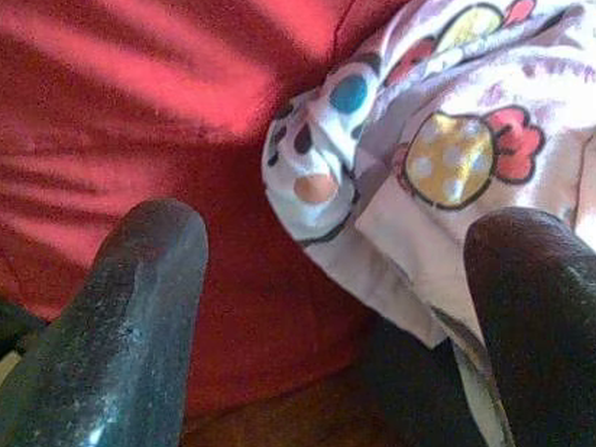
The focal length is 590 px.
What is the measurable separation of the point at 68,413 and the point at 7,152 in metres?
0.31

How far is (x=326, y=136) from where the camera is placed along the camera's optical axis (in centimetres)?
39.0

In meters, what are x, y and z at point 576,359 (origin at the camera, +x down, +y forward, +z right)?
(0.016, 0.069, 0.033)

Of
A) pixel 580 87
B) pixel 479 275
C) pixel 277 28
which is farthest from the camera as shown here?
pixel 580 87

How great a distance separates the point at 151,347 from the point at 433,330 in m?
0.39

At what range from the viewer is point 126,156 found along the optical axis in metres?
0.37

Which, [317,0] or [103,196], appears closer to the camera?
[317,0]

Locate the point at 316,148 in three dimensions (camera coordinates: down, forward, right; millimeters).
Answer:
(-51, 393, 11)

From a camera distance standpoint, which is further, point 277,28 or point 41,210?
point 41,210

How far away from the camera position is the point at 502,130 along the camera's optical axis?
1.219 feet

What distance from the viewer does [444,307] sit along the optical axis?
397mm

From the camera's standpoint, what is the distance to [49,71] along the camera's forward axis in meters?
0.28

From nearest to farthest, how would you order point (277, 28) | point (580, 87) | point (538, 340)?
point (538, 340) < point (277, 28) < point (580, 87)

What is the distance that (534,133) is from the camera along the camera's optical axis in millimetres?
366

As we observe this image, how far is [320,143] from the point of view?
0.39 meters

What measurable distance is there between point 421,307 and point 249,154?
17.5cm

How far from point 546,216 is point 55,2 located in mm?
225

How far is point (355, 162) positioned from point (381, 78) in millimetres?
66

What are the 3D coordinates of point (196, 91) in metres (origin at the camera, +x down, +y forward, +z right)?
(-0.078, 0.342, -0.062)

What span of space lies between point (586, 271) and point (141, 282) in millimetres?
57

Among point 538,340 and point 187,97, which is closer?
point 538,340

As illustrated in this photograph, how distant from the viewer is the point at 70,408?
0.06 meters

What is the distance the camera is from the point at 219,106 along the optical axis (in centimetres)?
36.8
